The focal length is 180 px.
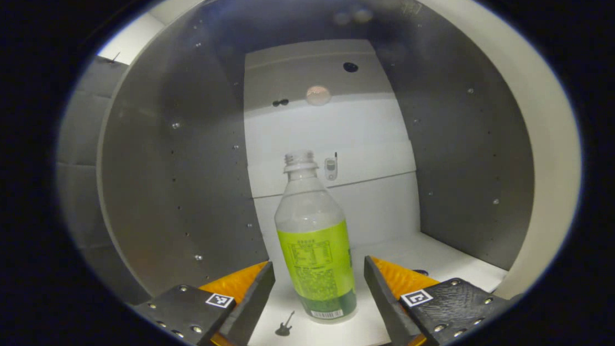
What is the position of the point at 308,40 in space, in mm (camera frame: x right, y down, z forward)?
(-4, -441, 378)

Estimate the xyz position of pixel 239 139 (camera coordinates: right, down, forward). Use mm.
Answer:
(-143, -78, 344)

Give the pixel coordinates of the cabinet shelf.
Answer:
(371, 326)

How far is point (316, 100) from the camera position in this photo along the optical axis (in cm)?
37.0

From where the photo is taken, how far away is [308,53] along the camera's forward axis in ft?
1.257

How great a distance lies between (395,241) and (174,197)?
0.414m

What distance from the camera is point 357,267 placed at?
0.900 feet

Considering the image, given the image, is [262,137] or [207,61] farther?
[262,137]

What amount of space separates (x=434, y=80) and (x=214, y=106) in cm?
37.6

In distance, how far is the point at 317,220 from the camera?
131 millimetres

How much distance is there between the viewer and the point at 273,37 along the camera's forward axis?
34.1 cm

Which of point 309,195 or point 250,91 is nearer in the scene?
point 309,195

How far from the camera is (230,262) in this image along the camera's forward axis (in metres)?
0.212

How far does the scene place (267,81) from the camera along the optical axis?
38.2cm

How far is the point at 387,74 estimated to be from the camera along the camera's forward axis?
358 millimetres

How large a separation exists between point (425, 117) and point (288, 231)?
32.4cm

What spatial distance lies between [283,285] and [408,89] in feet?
1.635

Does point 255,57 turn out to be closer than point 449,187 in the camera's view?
No
